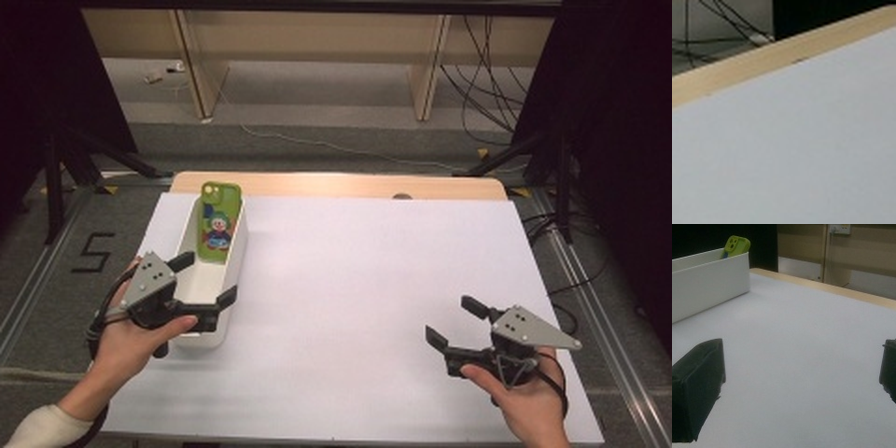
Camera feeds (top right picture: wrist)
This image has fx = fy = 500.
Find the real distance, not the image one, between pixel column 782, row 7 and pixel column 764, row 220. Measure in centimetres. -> Taking depth into account, pixel column 782, row 7 and pixel column 764, row 220 are 131.7 centimetres apart.
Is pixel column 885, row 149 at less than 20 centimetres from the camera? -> No
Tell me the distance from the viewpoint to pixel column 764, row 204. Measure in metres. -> Along the camera's viewing axis, pixel column 764, row 204 is 0.334 metres out.
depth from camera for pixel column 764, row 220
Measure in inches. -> From the lens, pixel column 764, row 220 is about 12.6 inches away.
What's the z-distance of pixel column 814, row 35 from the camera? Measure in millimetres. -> Pixel column 814, row 35 has a depth from the camera of 671 millimetres.
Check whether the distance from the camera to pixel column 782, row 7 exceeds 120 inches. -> No
